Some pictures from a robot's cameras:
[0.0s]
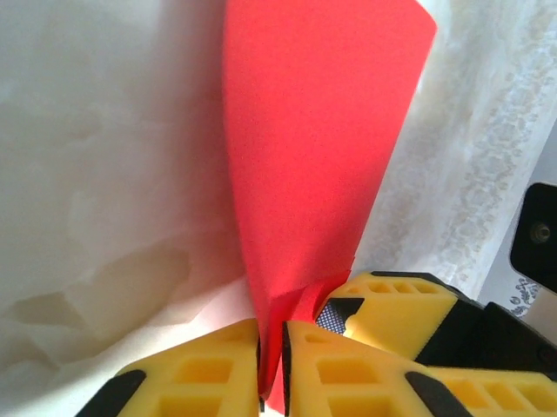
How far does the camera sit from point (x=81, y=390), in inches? 3.3 in, roughly.
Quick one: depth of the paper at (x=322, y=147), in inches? The paper at (x=322, y=147) sits about 4.4 in away.
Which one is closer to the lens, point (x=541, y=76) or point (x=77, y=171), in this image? Looks like point (x=77, y=171).
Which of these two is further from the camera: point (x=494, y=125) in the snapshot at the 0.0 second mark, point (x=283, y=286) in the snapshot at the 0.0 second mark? The farther one is point (x=494, y=125) in the snapshot at the 0.0 second mark.
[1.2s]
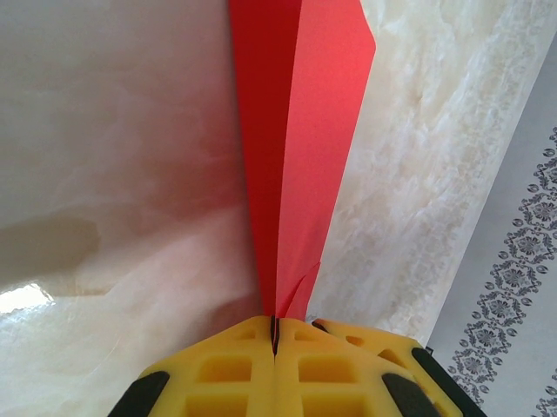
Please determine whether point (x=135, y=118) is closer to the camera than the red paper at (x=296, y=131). yes
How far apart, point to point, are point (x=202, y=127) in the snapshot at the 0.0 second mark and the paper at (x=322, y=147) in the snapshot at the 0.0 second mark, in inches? 1.8 in
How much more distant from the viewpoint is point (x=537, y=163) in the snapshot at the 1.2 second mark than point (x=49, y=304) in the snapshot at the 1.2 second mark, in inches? 17.7 in more distance.
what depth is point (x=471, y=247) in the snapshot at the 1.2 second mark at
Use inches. The camera is 23.7 in from point (x=471, y=247) in the snapshot at the 1.2 second mark.
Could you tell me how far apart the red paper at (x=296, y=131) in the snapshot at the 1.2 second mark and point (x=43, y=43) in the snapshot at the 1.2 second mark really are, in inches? Around 3.2 in, point to point.
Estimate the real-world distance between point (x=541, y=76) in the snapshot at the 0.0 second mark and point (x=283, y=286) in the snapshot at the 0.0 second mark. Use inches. Roughly 13.7 in.
